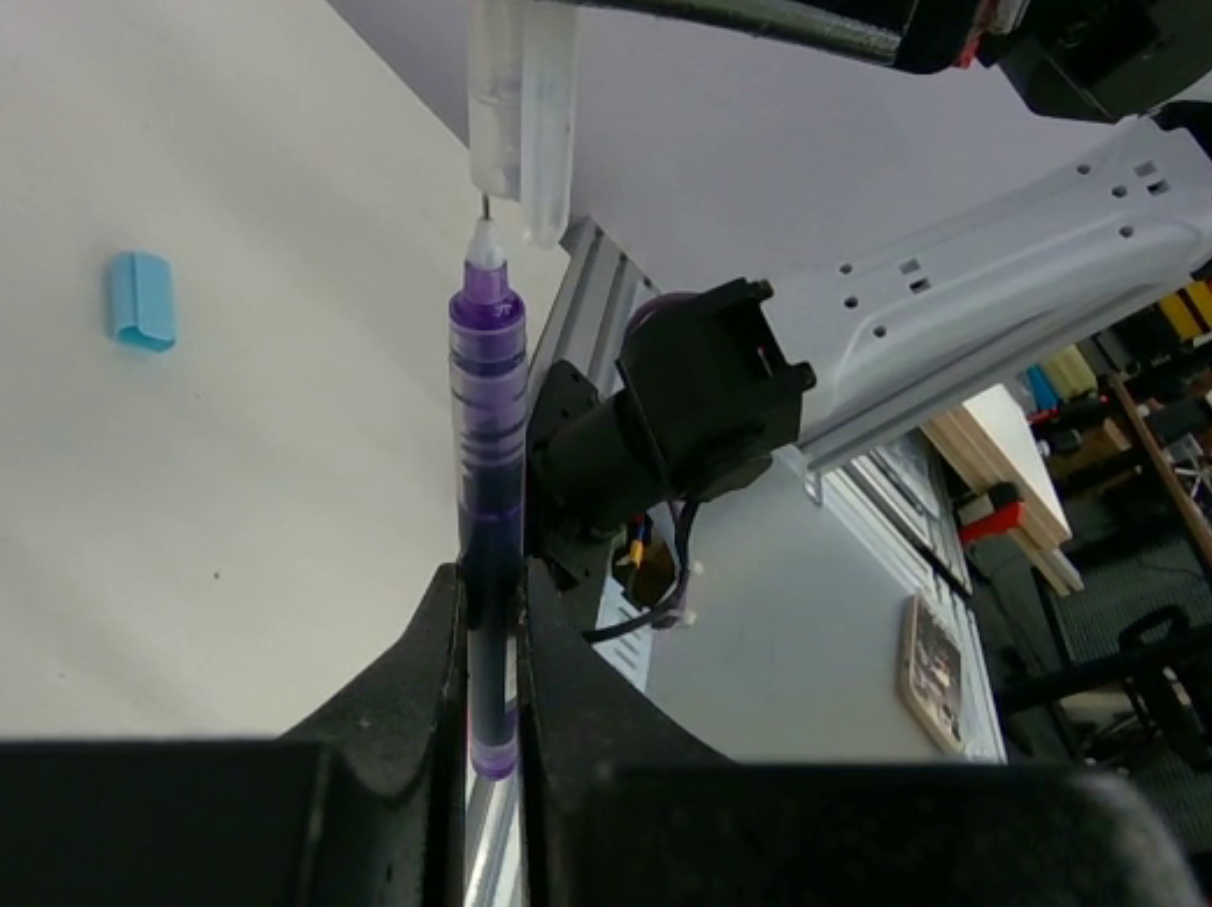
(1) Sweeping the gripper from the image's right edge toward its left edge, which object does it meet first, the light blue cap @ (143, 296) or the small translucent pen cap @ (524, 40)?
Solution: The small translucent pen cap.
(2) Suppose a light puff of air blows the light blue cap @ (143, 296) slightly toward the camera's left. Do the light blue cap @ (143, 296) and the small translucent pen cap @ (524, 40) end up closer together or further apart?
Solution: Further apart.
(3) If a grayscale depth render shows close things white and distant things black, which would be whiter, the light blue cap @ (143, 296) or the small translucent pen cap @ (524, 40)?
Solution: The small translucent pen cap.
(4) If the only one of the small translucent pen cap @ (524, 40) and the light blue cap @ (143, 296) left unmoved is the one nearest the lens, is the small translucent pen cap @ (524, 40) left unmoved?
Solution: Yes.
